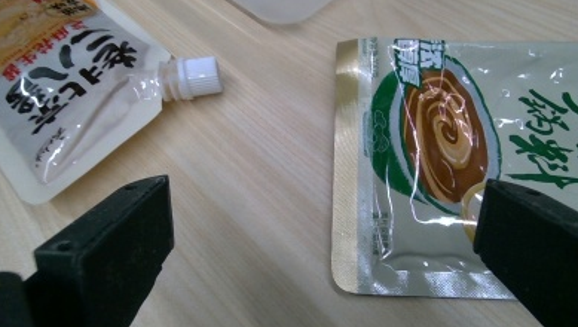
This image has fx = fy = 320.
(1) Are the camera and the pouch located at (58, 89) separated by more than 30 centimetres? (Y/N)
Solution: N
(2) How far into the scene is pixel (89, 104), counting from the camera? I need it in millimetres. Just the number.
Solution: 142
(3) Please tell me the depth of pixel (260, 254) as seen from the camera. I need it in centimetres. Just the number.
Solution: 12.5
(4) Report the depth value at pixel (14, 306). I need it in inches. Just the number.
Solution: 1.8
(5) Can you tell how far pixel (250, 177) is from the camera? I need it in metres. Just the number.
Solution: 0.140
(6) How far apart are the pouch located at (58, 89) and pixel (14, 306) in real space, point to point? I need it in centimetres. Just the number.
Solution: 13.7
